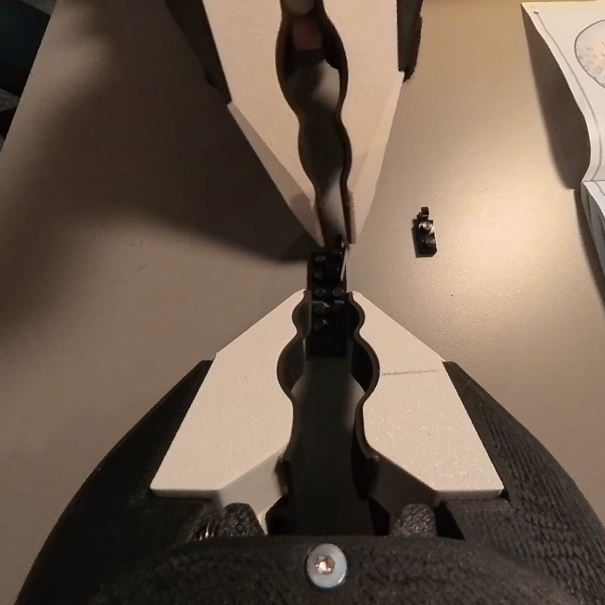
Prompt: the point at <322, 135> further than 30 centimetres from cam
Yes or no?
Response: no

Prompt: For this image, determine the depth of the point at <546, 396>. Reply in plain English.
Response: The point at <546, 396> sits 13.5 centimetres from the camera.

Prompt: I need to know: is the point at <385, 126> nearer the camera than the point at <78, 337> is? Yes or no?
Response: yes

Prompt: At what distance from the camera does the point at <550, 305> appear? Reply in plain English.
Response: The point at <550, 305> has a depth from the camera of 14.8 centimetres.

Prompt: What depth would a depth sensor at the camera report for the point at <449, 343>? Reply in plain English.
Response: The picture puts the point at <449, 343> at a depth of 14.6 centimetres.

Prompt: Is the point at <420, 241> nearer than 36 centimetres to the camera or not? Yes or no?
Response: yes

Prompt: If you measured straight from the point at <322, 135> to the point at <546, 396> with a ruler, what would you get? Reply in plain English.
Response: Measured point to point, the point at <322, 135> and the point at <546, 396> are 16.4 centimetres apart.

